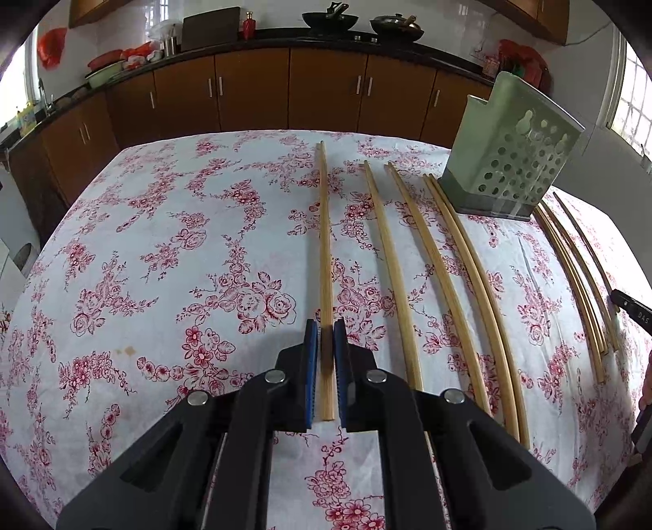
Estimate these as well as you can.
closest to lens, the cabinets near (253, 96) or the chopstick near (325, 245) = The chopstick.
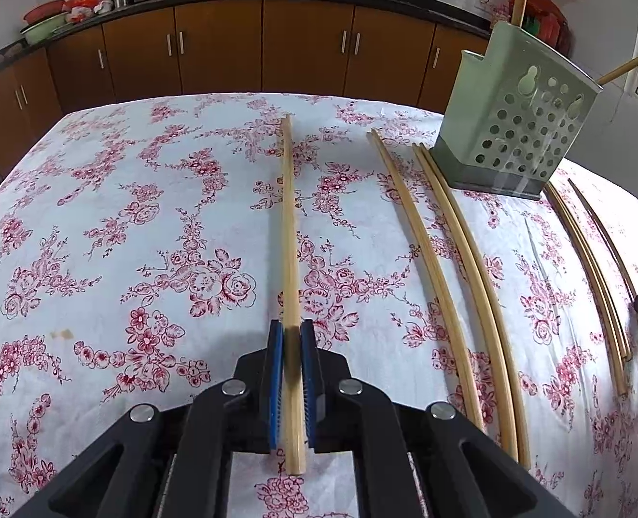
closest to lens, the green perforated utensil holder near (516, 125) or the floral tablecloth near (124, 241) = The floral tablecloth.
